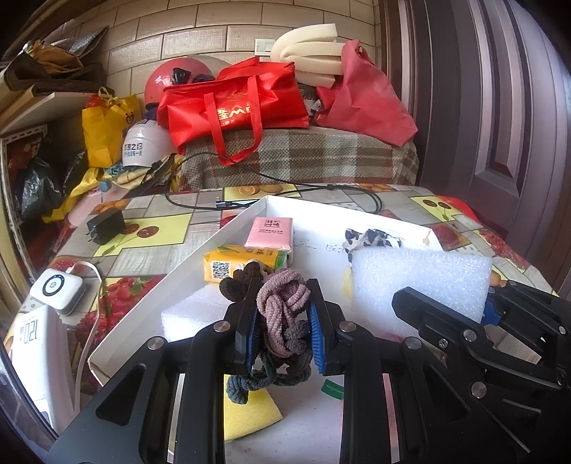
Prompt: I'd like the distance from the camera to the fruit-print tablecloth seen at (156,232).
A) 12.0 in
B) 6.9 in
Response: A

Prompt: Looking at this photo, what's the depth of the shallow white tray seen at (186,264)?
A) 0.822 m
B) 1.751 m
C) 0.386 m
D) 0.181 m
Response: D

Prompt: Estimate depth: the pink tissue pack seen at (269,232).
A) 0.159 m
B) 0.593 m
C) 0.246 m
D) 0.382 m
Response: C

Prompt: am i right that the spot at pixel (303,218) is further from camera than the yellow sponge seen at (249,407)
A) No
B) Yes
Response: B

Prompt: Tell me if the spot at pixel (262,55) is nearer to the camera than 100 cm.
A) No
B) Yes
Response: B

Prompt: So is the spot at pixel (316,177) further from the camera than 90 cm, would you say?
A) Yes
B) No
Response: B

